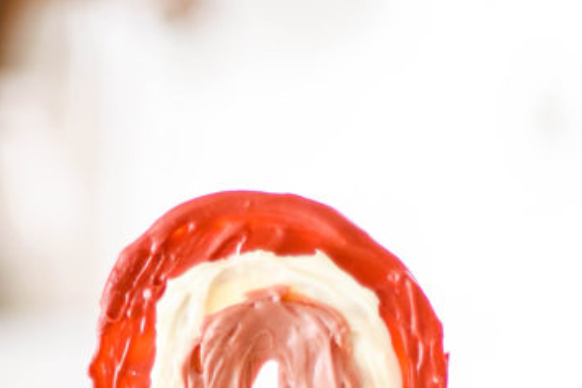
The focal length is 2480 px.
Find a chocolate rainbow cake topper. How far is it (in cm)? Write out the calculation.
Position in the image: (260, 318)
Edge pixels: (100, 318), (445, 357)
Size in the image = √((445 - 100)² + (357 - 318)²) = 347 px
Actual size ≈ 11.5 cm
Depth = focal length × actual size / size in the image = 2480 × 11.5 / 347 = 82.2 cm
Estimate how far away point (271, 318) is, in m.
0.820
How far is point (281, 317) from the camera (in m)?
0.821
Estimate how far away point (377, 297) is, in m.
0.808
